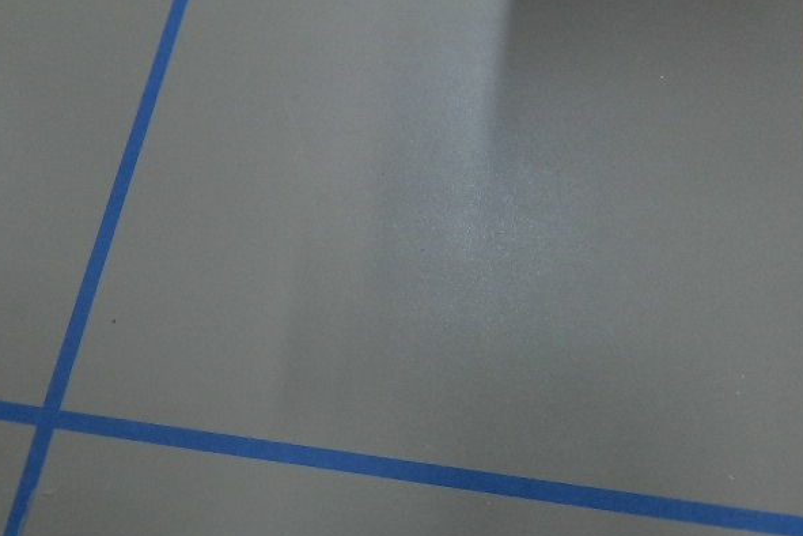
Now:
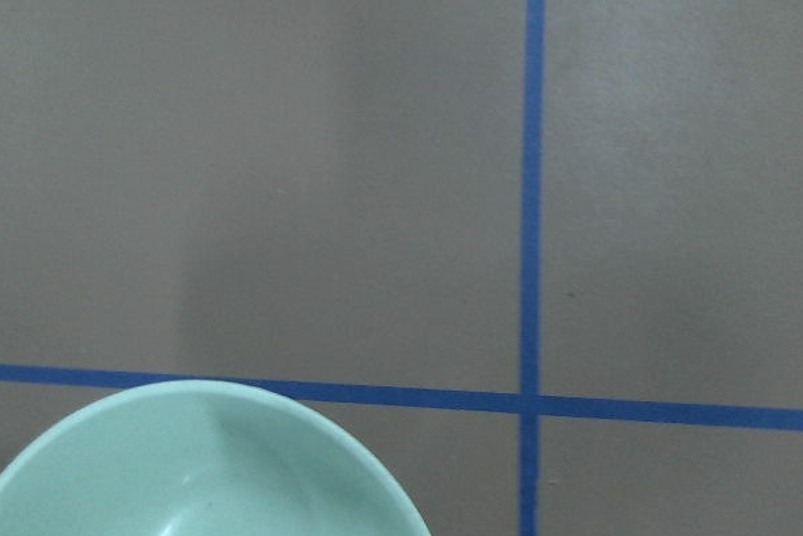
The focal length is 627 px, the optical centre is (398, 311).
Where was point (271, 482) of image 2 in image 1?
out of view
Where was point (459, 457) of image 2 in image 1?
out of view
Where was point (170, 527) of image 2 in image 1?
out of view
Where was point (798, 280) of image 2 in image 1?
[203, 306]
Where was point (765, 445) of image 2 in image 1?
[131, 455]
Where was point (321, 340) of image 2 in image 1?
out of view
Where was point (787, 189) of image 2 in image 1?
[218, 225]
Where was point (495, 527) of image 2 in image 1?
out of view
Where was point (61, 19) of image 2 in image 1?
out of view
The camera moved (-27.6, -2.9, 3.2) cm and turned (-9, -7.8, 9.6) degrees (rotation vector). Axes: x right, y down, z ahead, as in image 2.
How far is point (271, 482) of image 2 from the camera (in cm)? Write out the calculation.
Same point in image 1: out of view, so can't triangulate
Depth by eye ≈ 19.4 cm
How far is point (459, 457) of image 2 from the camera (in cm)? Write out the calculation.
Same point in image 1: out of view, so can't triangulate
Depth by eye ≈ 35.5 cm
